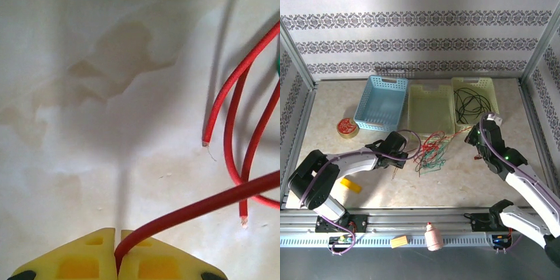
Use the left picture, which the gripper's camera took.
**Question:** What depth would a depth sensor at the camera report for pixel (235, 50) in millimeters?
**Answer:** Somewhere near 125 millimetres.

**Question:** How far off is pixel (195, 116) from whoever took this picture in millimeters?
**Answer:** It's 119 millimetres away.

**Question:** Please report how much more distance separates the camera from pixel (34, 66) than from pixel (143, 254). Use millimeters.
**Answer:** My estimate is 36 millimetres.

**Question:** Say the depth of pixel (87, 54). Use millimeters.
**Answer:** Somewhere near 112 millimetres.

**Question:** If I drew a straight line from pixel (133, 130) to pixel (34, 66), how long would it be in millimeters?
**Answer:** They're about 50 millimetres apart.

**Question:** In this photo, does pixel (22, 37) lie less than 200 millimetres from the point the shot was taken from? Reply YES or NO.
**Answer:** YES

